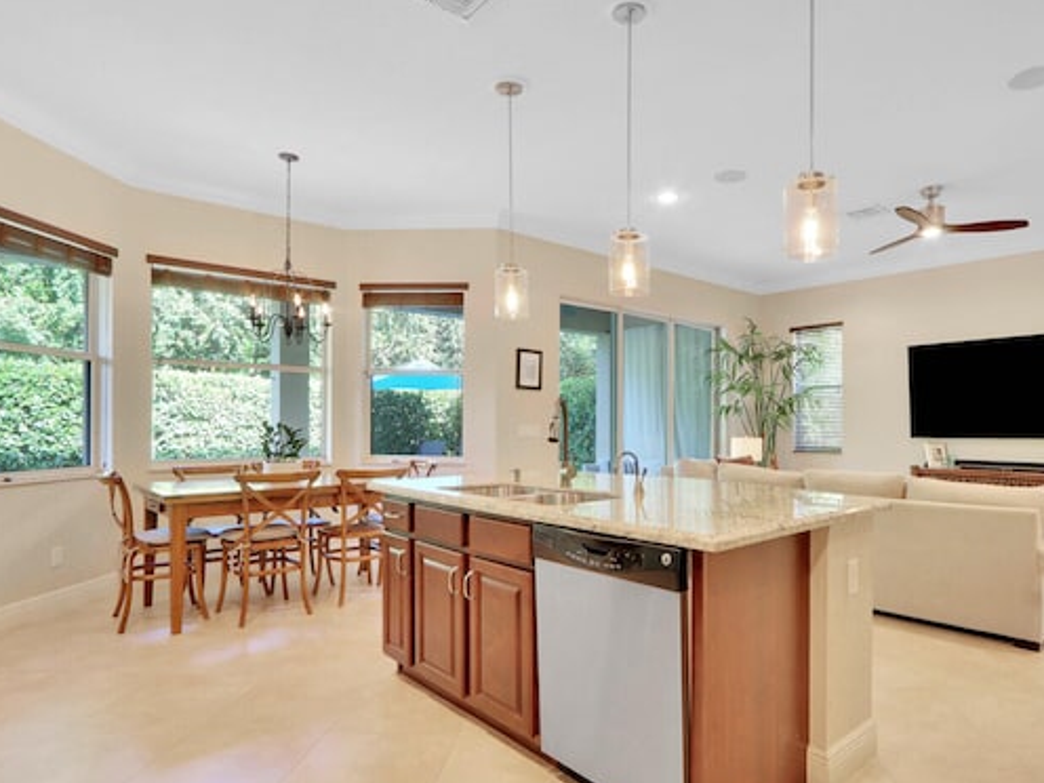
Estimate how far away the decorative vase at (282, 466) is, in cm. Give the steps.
Endpoints: (261, 468), (303, 466)
Real size ~ 28.7 cm
Size in pixels = sqrt((303 - 261)**2 + (468 - 466)**2) = 42 px
Focal length ~ 680 px
Depth = focal length * real size / size in pixels = 680 * 28.7 / 42 = 464.7 cm
